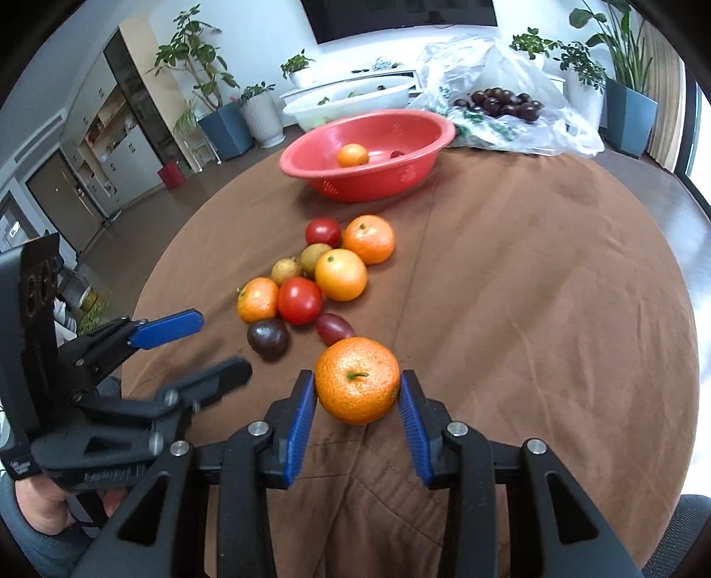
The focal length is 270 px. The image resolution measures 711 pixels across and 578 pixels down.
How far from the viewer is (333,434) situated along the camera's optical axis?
5.74 inches

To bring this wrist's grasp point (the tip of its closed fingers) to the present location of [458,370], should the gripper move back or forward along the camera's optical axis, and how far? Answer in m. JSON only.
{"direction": "forward", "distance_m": 0.020}

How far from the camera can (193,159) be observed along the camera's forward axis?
2.21 m

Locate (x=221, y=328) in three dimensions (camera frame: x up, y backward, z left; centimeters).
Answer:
(-1.8, -21.7, 11.7)

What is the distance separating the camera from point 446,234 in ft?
0.70

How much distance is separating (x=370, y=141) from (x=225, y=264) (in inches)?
9.75

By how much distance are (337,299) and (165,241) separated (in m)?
1.98

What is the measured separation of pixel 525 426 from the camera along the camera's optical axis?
0.390 feet

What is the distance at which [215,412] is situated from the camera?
17.1 centimetres

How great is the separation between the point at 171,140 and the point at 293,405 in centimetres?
336.1

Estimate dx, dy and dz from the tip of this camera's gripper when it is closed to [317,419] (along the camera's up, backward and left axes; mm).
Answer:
(-30, -24, 25)

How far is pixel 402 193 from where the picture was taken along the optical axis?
0.26 metres

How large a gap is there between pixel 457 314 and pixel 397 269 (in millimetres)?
60

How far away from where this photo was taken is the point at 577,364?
12.7 centimetres

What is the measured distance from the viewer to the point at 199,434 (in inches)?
6.44

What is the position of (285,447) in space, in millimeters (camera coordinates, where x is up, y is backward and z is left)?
(-41, -70, 21)

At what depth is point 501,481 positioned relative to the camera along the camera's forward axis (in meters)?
0.06

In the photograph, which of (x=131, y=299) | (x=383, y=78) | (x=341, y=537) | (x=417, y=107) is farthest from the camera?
(x=131, y=299)

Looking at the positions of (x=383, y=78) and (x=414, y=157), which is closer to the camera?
(x=414, y=157)

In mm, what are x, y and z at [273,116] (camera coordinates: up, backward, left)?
(1611, -1792, 693)

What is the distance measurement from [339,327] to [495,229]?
0.514 ft

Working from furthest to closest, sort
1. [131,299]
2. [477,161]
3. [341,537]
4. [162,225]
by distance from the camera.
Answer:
[162,225] → [131,299] → [477,161] → [341,537]

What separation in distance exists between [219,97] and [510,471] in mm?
2826

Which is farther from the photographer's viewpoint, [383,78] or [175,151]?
[175,151]

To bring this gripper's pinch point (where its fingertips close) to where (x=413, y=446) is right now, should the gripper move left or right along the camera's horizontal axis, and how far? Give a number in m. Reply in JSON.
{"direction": "right", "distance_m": 0.018}

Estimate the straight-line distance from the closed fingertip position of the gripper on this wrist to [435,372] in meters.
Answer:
0.05
